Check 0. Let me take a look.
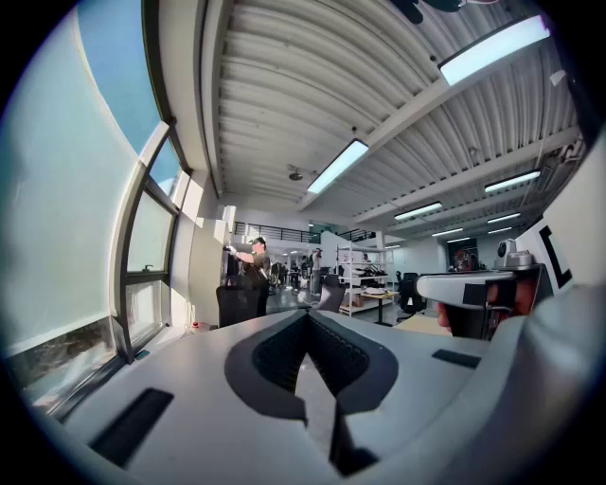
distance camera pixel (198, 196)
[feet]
5.4 feet
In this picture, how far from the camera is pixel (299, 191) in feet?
9.5 feet
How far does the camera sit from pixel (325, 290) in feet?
6.8 feet
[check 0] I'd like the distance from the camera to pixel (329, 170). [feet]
5.7 feet
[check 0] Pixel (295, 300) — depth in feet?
12.5 feet
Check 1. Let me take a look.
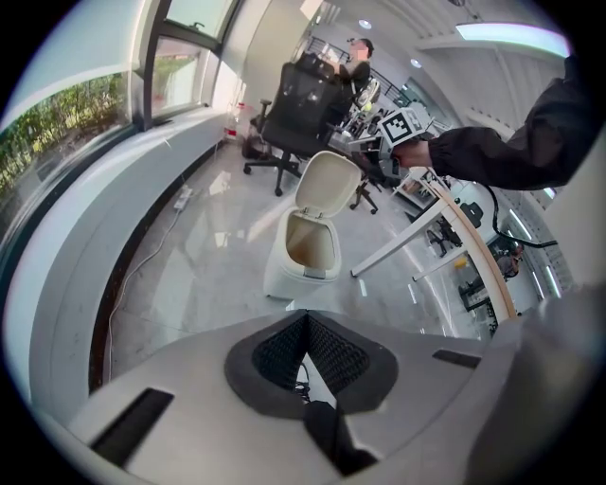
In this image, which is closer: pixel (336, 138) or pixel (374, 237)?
Pixel (374, 237)
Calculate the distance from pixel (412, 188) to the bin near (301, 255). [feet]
11.4 feet
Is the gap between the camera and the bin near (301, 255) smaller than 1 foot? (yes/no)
No
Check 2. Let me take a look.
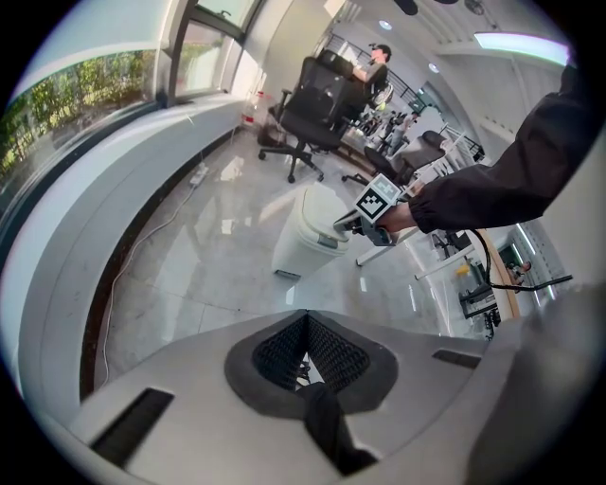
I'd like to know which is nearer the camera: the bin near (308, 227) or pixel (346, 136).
The bin near (308, 227)
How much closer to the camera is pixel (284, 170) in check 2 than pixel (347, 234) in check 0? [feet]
12.9 feet
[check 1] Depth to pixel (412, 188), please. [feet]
9.1 feet
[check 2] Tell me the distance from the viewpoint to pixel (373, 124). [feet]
12.5 feet
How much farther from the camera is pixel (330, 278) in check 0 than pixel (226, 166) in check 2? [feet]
3.6 feet
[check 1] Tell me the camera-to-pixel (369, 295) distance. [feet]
3.1 feet
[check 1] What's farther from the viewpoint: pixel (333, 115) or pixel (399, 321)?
Pixel (333, 115)
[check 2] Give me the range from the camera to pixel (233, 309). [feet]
1.8 feet
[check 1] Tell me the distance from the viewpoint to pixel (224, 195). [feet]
3.0 feet
